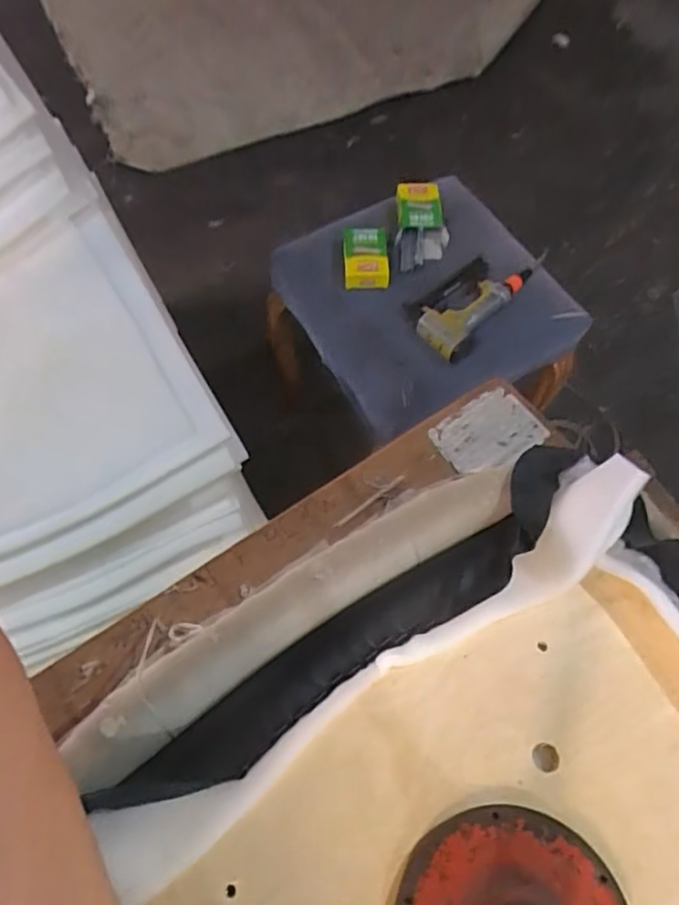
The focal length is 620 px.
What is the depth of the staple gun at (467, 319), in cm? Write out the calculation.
Endpoints: (541, 259), (445, 359)
Physical size ~ 24.3 cm
Size in the image = sqrt((541 - 445)**2 + (359 - 259)**2) = 139 px
Distance from the camera = focal length * physical size / size in the image = 620 * 24.3 / 139 = 108.4 cm
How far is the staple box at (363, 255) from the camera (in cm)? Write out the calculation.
Endpoints: (365, 228), (365, 289)
Physical size ~ 11.0 cm
Size in the image = 289 - 228 = 61 px
Distance from the camera = focal length * physical size / size in the image = 620 * 11.0 / 61 = 111.8 cm
